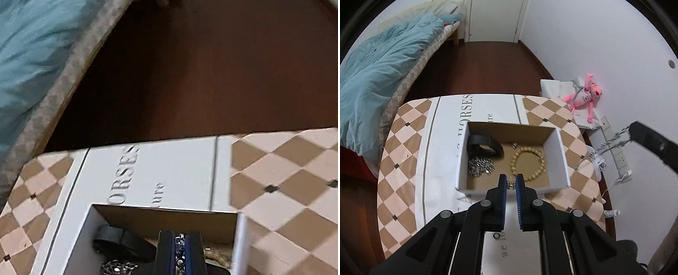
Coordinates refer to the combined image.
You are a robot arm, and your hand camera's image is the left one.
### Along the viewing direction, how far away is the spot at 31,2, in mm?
1417

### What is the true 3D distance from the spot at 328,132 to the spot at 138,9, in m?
2.262

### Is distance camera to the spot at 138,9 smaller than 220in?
Yes.

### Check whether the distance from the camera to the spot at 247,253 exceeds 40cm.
No.

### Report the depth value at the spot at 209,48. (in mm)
1556

